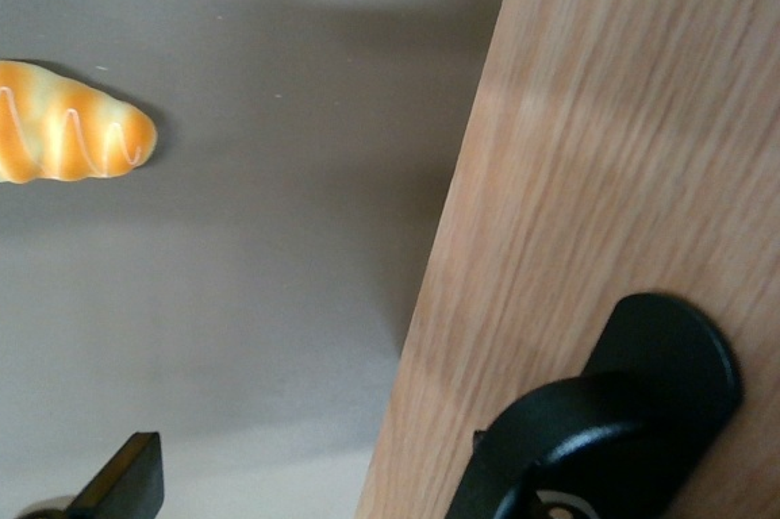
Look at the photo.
Operator: Tell me the horizontal and vertical moves to align the end effector with the orange bread roll. Use a full sentence.
Robot: The lateral and vertical move bringing the gripper in line with the orange bread roll is 15.3 cm to the left and 9.7 cm up.
Operator: Is the gripper going to be short of the orange bread roll even after moving 7 cm in the direction it points?
Robot: Yes.
